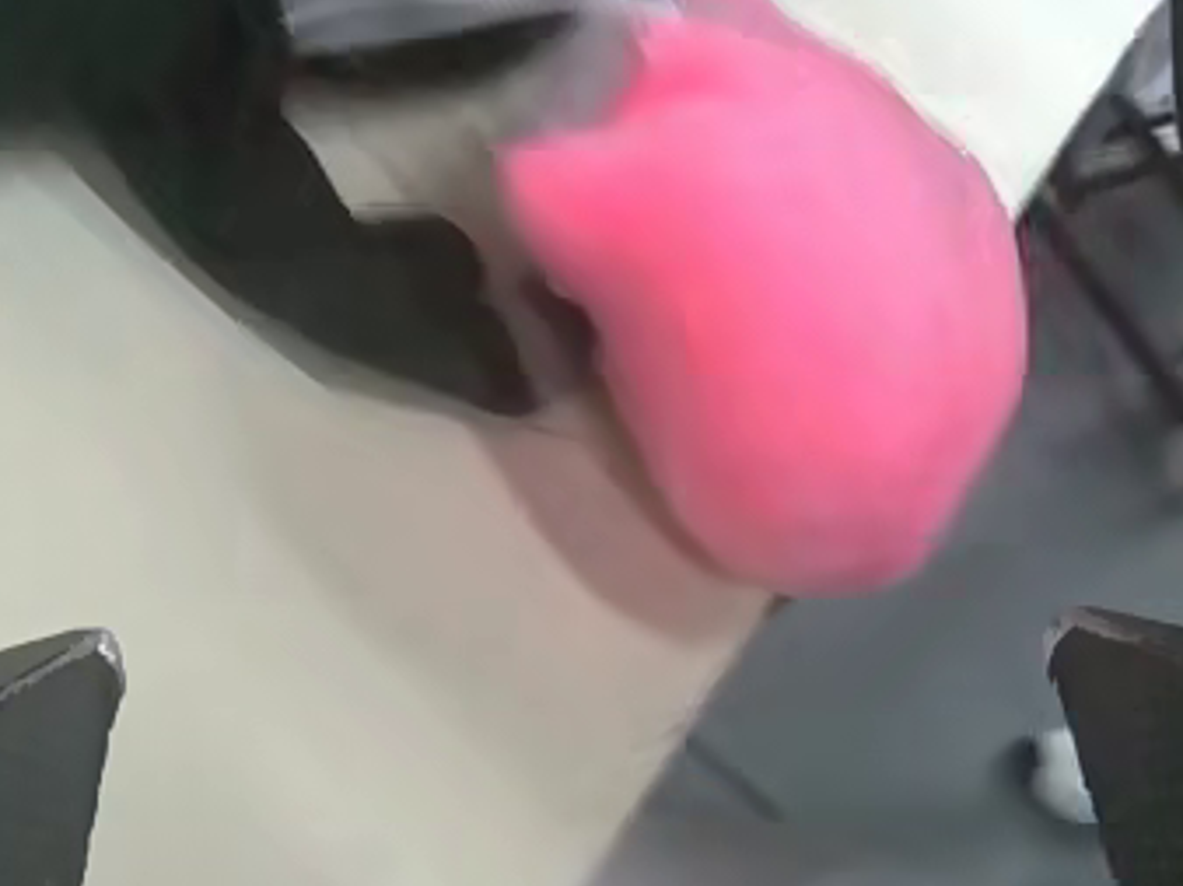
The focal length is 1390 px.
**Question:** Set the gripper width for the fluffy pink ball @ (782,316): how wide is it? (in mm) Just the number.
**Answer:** 77

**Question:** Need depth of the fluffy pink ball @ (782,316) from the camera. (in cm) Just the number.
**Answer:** 18.7

